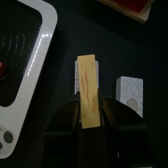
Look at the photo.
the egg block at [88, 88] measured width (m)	0.023
